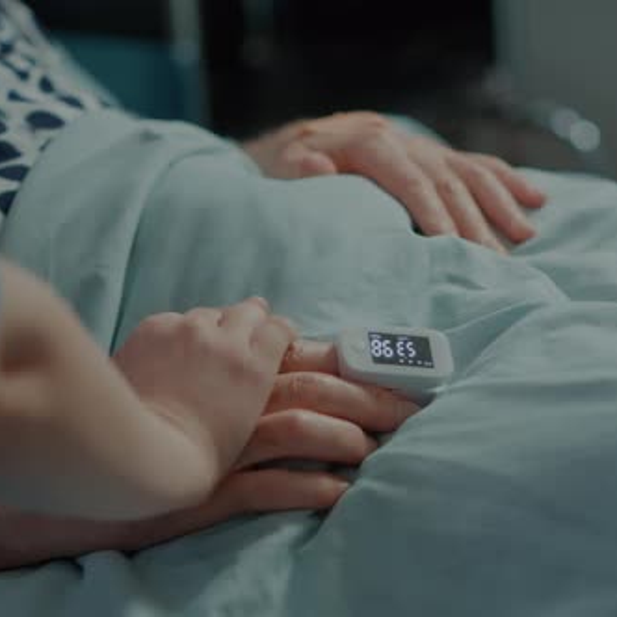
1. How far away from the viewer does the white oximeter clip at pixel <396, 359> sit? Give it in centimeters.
It's about 86.1 cm away.
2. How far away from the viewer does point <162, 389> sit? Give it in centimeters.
It's about 80.8 cm away.
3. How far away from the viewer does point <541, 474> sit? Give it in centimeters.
It's about 79.4 cm away.
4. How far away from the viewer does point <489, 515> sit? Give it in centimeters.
It's about 79.7 cm away.
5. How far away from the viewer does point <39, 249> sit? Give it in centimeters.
It's about 93.7 cm away.
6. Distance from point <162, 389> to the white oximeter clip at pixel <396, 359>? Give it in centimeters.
They're about 12.2 cm apart.
